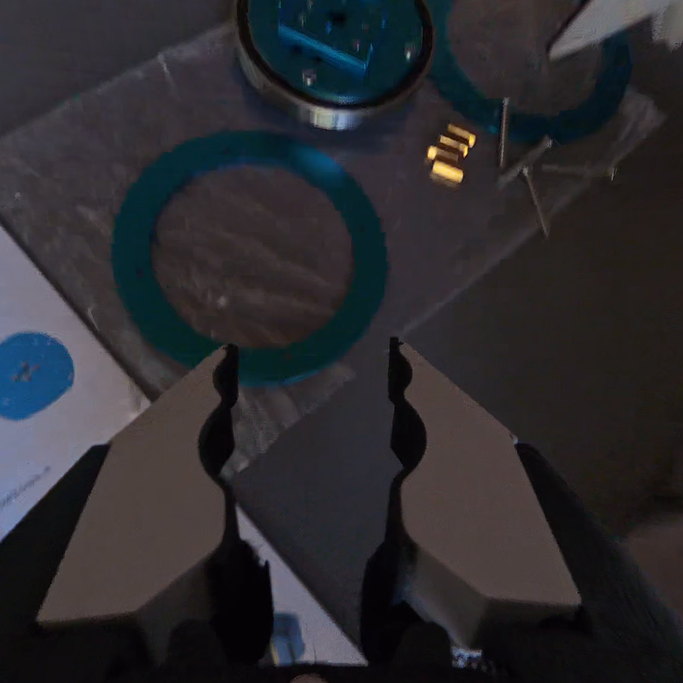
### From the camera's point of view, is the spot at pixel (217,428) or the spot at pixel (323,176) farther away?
The spot at pixel (323,176).

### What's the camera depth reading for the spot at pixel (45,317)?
181mm.

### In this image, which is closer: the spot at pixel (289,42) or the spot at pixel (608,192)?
The spot at pixel (289,42).

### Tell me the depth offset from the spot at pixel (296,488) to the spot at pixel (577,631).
-122mm.

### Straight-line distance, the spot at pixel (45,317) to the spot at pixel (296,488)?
125mm.

